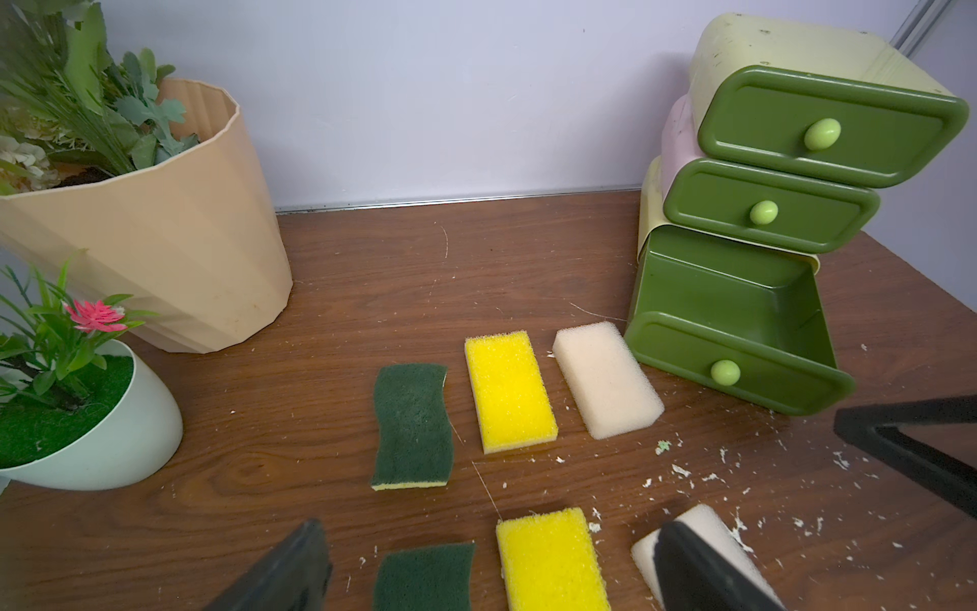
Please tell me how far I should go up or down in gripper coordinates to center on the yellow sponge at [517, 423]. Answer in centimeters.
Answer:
12.7 centimeters down
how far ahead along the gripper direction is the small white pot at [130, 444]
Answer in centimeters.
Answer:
approximately 13.1 centimeters
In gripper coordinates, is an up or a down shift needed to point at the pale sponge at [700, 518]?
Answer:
down
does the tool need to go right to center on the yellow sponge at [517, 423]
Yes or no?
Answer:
yes
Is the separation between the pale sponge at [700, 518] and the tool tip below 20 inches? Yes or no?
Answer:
yes
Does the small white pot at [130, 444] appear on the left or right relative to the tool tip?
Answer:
left
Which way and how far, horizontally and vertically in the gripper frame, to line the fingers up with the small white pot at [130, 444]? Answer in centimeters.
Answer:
26.9 centimeters to the left / 9.8 centimeters down
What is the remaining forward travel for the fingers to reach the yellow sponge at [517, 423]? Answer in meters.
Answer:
approximately 0.185 meters
